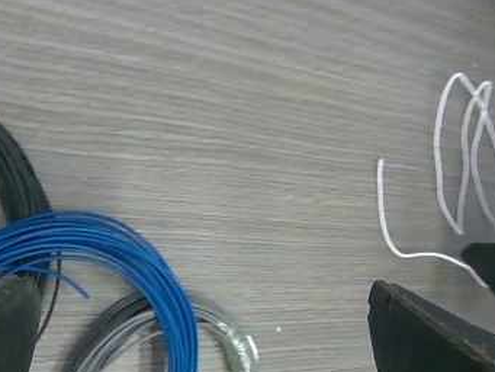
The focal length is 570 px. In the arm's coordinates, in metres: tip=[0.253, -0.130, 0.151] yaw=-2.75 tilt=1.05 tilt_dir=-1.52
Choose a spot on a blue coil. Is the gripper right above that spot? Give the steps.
Blue coil: pixel (32, 243)
Going straight down, the gripper lands at: (66, 279)
Gap right in the picture ≈ -0.017 m
Gap up in the picture ≈ 0.016 m
Picture right, in the arm's axes = (cos(yaw), sin(yaw)) = (cos(-2.75), sin(-2.75)) = (-0.924, -0.382)
Picture up, in the arm's axes = (-sin(yaw), cos(yaw)) = (0.382, -0.924)
Move = gap right × picture right + gap up × picture up = -0.017 × (-0.924, -0.382) + 0.016 × (0.382, -0.924) = (0.022, -0.008) m
Target = tip + move = (0.253, -0.130) + (0.022, -0.008) = (0.275, -0.138) m
Distance to move = √(0.022² + (-0.008)²) = 0.023 m
Lined up (within 0.02 m)? 0.023 ≥ 0.02, so no
